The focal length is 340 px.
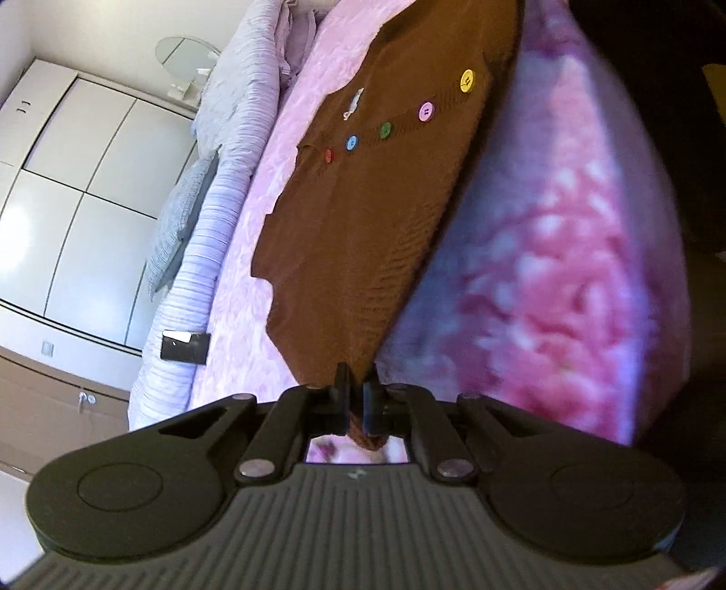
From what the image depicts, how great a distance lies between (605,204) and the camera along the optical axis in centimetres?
11.9

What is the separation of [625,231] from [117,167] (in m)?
2.541

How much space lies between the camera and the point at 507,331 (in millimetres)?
150

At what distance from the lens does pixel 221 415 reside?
0.085 metres

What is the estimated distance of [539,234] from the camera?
147mm

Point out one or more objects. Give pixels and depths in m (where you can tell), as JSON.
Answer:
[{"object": "grey pillow", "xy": [182, 223], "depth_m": 0.827}, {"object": "brown knitted cardigan", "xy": [363, 218]}, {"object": "lilac ribbed duvet", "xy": [213, 254], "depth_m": 0.833}, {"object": "pink floral blanket", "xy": [567, 272], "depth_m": 0.130}]

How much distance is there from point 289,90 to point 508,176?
1051 millimetres

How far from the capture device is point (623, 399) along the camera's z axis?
0.305ft

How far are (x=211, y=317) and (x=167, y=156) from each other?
185.1 cm

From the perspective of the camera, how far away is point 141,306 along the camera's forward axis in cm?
190.0

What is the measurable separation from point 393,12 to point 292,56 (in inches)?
28.72

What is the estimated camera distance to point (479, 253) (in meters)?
0.178

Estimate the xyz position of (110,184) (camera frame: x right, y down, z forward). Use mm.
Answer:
(-1666, -719, 1733)

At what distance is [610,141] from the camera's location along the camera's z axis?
119 mm

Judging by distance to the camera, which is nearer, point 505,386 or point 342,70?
point 505,386

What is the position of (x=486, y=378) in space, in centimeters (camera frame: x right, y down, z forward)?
(6.3, 4.2, 15.1)

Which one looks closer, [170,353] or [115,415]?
[170,353]

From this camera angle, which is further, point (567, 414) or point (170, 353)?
point (170, 353)
